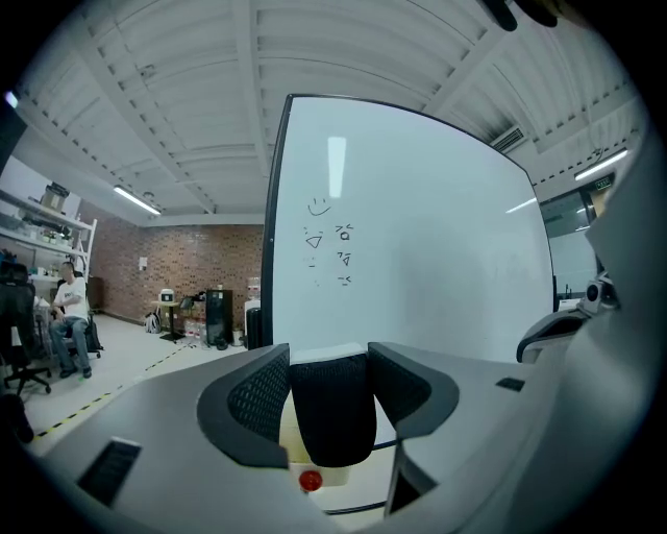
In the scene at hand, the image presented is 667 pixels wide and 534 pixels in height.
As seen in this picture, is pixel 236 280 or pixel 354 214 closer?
pixel 354 214

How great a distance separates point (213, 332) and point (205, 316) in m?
0.306

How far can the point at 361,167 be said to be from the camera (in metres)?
0.293

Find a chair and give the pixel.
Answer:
[92, 336]

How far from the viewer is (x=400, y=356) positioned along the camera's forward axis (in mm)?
69

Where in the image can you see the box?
(289, 447)

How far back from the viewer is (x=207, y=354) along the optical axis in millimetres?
1923

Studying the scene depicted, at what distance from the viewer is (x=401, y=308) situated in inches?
10.23

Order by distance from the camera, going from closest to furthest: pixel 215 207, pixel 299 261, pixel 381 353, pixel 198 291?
pixel 381 353
pixel 299 261
pixel 198 291
pixel 215 207

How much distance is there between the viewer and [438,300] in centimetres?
26.8

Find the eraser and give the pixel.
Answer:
(331, 416)

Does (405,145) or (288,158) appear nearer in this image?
(288,158)

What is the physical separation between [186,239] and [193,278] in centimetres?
93.5

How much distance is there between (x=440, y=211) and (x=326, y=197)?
9.86 inches

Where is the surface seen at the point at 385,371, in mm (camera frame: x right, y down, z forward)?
(29, 59, 73)

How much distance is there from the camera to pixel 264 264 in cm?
24.6

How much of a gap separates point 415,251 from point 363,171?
19.2 centimetres

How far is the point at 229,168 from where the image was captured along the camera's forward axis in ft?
6.563

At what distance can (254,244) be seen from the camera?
3181 millimetres

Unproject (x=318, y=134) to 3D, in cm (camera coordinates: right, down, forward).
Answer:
(-3.0, -29.8, 29.8)
